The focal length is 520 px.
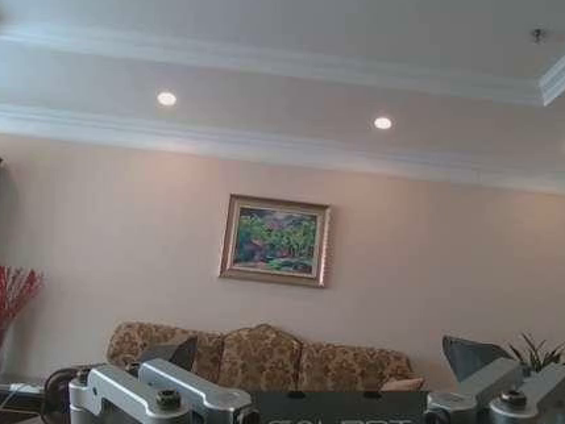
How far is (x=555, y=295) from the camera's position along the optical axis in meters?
3.78

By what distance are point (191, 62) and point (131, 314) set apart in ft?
5.86

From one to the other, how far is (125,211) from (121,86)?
35.96 inches

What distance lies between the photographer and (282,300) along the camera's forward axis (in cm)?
370.9

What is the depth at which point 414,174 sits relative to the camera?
4.00 metres

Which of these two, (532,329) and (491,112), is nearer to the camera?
(491,112)

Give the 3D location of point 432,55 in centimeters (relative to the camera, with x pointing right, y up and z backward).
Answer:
(86.7, 90.0, -295.6)

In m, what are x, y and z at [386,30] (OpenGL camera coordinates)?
(0.562, 0.975, -2.774)

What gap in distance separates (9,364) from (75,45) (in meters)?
2.17

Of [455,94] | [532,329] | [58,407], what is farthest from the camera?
[532,329]

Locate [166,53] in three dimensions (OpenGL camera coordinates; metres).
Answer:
(-0.685, 0.942, -3.092)

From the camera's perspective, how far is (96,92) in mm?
3636

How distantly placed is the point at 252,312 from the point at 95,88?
1.90m

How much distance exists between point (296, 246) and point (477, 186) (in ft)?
4.94

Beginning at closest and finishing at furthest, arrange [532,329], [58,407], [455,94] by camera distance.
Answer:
[58,407] < [455,94] < [532,329]

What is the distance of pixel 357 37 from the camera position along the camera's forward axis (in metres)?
2.87

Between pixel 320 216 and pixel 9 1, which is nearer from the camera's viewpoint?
pixel 9 1

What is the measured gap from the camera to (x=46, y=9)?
2922 mm

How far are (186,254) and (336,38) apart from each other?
6.060ft

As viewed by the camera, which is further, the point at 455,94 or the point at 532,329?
the point at 532,329

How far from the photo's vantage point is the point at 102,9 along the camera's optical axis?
2.87m

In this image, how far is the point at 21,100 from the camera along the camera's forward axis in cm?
388.6

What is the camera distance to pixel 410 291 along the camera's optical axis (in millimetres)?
3752
